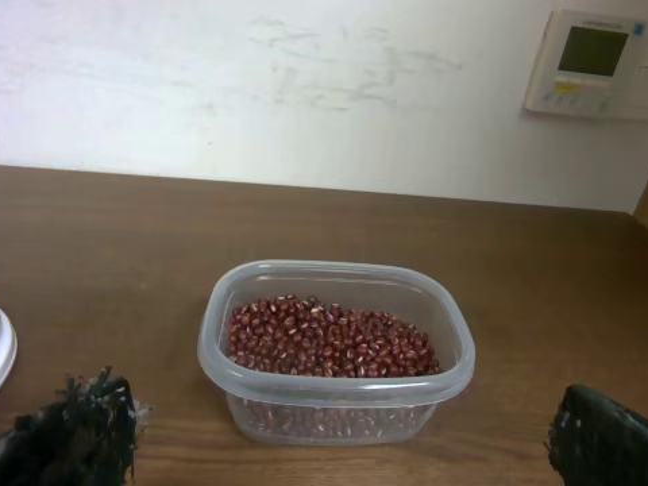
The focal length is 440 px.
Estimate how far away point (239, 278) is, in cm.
29.4
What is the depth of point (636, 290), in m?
0.487
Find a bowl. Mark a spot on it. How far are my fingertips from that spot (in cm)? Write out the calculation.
Where the fingertips would meet: at (349, 403), depth ~ 9.5 cm
Bowl: at (336, 411), depth ~ 24.3 cm
Forward = object depth - fingertip depth = 24.3 - 9.5 = 14.8 cm
Right of the fingertips ~ -0.7 cm
Down from the fingertips ~ 5.9 cm
Total distance = sqrt(forward**2 + right**2 + down**2) = sqrt(14.8**2 + (-0.7)**2 + 5.9**2) = 15.9 cm
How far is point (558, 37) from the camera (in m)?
0.548
